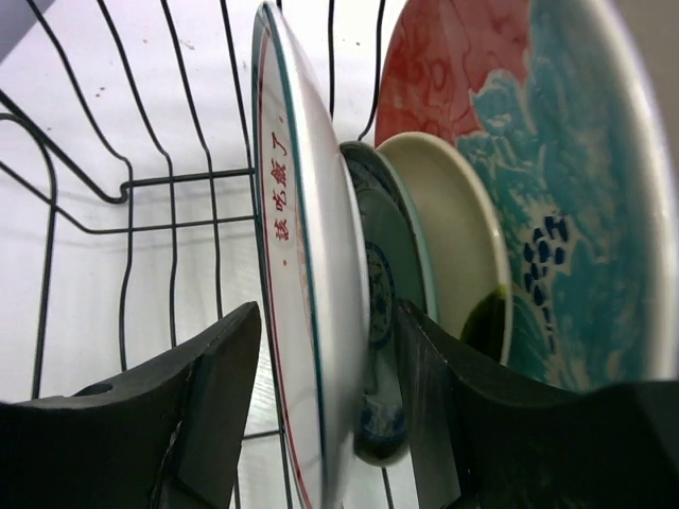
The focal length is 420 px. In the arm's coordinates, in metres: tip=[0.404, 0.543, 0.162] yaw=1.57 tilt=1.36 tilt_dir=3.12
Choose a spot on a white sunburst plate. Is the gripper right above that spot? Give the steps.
White sunburst plate: at (313, 244)
Where the gripper would land: (326, 311)
Gap right in the image ~ -0.004 m
Gap up in the image ~ -0.009 m (as if seen from straight overhead; perspective puts the point's pixel above the landing spot)
Image right, in the arm's axes = (cos(yaw), sin(yaw)) = (cos(1.57), sin(1.57)) = (0.001, 1.000)
Image up, in the arm's axes = (-sin(yaw), cos(yaw)) = (-1.000, 0.001)
Move = gap right * image right + gap up * image up = -0.004 * (0.001, 1.000) + (-0.009) * (-1.000, 0.001) = (0.009, -0.004) m
Target = tip + move = (0.404, 0.543) + (0.009, -0.004) = (0.413, 0.539) m
Length of the move = sqrt(0.009**2 + (-0.004)**2) = 0.010 m
Lined up (within 0.02 m)? 0.010 < 0.02, so yes
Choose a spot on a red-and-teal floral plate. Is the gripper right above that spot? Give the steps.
Red-and-teal floral plate: at (552, 158)
Where the gripper would land: (326, 311)
Gap right in the image ~ 0.065 m
Gap up in the image ~ 0.029 m
Image right, in the arm's axes = (cos(yaw), sin(yaw)) = (cos(1.57), sin(1.57)) = (0.001, 1.000)
Image up, in the arm's axes = (-sin(yaw), cos(yaw)) = (-1.000, 0.001)
Move = gap right * image right + gap up * image up = 0.065 * (0.001, 1.000) + 0.029 * (-1.000, 0.001) = (-0.029, 0.065) m
Target = tip + move = (0.404, 0.543) + (-0.029, 0.065) = (0.375, 0.608) m
Length of the move = sqrt((-0.029)**2 + 0.065**2) = 0.071 m
Lined up (within 0.02 m)? 0.071 >= 0.02, so no
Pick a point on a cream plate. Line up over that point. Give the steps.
Cream plate: at (451, 239)
Where the gripper would land: (326, 311)
Gap right in the image ~ 0.049 m
Gap up in the image ~ 0.029 m
Image right, in the arm's axes = (cos(yaw), sin(yaw)) = (cos(1.57), sin(1.57)) = (0.001, 1.000)
Image up, in the arm's axes = (-sin(yaw), cos(yaw)) = (-1.000, 0.001)
Move = gap right * image right + gap up * image up = 0.049 * (0.001, 1.000) + 0.029 * (-1.000, 0.001) = (-0.029, 0.049) m
Target = tip + move = (0.404, 0.543) + (-0.029, 0.049) = (0.375, 0.592) m
Length of the move = sqrt((-0.029)**2 + 0.049**2) = 0.057 m
Lined up before moving (within 0.02 m)? 0.057 >= 0.02, so no
